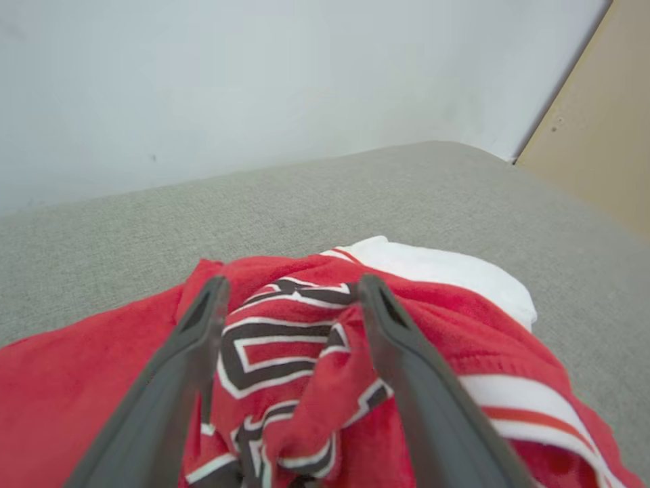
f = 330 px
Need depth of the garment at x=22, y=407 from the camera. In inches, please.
4.7 inches

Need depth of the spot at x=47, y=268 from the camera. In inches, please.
7.3 inches

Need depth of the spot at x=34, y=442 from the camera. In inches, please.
4.5 inches

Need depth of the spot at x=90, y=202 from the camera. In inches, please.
10.1 inches

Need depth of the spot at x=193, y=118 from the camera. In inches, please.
19.6 inches

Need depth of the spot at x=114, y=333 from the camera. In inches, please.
6.1 inches

